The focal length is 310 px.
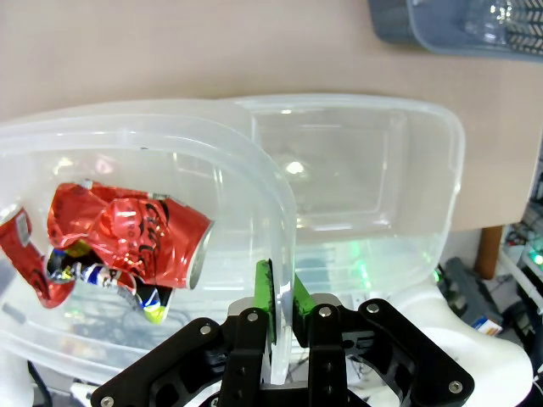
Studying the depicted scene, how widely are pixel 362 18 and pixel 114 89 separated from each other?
296mm

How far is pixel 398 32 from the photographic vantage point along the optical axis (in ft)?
0.752

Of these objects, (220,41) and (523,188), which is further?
(523,188)

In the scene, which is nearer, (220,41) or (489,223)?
(220,41)

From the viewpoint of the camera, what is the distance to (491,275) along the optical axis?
140.1 centimetres

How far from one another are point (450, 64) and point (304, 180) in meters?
0.239

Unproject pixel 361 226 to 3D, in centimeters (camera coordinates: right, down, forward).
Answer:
(12.1, 2.3, 40.3)

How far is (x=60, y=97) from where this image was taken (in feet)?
1.020

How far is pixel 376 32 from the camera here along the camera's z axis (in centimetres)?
28.9

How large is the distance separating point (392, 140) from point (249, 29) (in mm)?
210

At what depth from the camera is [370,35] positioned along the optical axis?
0.957ft

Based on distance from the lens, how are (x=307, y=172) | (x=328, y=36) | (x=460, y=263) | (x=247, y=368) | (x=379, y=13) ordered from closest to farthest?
(x=247, y=368), (x=379, y=13), (x=328, y=36), (x=307, y=172), (x=460, y=263)

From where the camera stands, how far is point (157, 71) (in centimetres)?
30.8

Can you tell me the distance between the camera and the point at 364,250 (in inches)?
15.78

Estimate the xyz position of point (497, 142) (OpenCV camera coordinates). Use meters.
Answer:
(0.320, -0.096, 0.347)

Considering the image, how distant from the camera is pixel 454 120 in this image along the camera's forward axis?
0.242 m

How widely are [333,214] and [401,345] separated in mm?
313
